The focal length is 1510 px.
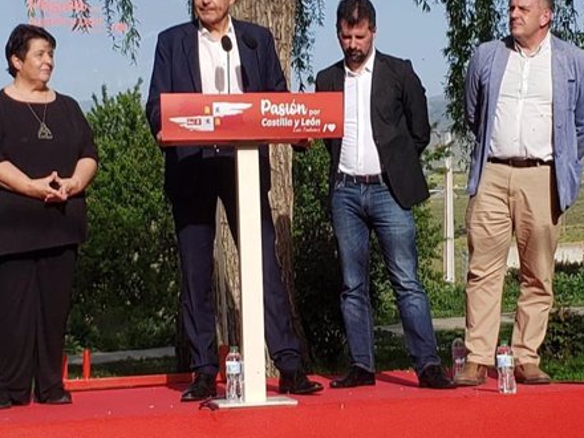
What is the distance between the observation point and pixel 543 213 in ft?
22.2

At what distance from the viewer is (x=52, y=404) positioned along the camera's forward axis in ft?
21.6

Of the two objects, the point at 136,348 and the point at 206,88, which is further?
the point at 136,348

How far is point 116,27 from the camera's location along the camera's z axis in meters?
11.1

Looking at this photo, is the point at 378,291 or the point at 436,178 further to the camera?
the point at 436,178

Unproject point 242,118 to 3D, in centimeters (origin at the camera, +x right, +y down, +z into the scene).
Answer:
(-20, -40, 598)

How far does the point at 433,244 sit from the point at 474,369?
1352cm

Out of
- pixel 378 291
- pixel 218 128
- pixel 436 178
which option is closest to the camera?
pixel 218 128

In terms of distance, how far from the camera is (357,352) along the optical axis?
22.5ft

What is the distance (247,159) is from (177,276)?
1359 centimetres

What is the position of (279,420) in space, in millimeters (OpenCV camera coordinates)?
(-51, 826, 6223)

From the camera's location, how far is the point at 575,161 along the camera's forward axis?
6.75 m

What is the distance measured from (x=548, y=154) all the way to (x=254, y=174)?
4.57ft

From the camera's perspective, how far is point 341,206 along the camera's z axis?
672 cm

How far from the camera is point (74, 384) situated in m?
7.10

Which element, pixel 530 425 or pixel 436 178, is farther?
pixel 436 178

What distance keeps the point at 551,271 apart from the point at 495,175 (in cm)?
55

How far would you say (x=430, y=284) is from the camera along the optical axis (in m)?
22.1

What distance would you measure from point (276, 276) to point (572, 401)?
55.3 inches

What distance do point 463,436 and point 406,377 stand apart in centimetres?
78

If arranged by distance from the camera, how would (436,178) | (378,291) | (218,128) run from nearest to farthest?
1. (218,128)
2. (378,291)
3. (436,178)

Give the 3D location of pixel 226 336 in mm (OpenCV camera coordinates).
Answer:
(-370, 662, 8534)

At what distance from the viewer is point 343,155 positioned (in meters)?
6.71
